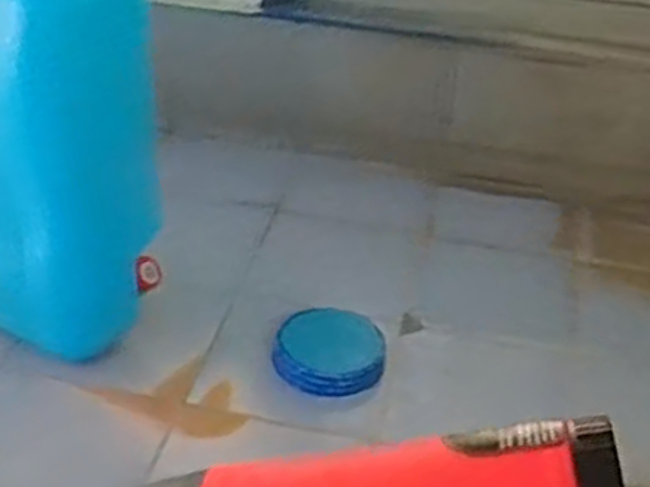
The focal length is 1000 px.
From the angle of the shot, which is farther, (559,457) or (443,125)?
(443,125)

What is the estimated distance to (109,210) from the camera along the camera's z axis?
0.98m

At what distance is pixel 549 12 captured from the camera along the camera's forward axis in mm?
1432

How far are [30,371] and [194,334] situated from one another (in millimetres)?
173

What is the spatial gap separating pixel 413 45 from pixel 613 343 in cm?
54.3

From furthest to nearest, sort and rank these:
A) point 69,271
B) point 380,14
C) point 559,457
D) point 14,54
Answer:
point 380,14, point 69,271, point 14,54, point 559,457

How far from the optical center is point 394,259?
4.090ft

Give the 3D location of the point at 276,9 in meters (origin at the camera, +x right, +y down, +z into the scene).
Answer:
(-0.067, -0.319, 1.413)

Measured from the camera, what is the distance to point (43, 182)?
0.92 m

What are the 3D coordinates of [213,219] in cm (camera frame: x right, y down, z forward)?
(-13.7, -2.8, 123.8)

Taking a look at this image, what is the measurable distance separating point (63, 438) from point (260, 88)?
0.62 metres

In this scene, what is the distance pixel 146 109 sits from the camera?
975 millimetres

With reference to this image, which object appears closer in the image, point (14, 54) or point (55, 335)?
point (14, 54)

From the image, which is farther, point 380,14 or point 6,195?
point 380,14

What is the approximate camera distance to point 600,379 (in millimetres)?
1140

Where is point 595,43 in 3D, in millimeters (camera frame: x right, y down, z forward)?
(378, -277, 1428)

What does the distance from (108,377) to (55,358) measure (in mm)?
61

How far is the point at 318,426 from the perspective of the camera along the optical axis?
0.98 meters

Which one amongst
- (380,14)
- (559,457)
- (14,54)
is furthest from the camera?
(380,14)

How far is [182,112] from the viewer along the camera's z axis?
1386 millimetres

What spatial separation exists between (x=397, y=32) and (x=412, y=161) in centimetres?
18.8

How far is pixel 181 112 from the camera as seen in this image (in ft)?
4.55

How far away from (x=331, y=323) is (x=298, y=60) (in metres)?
0.51
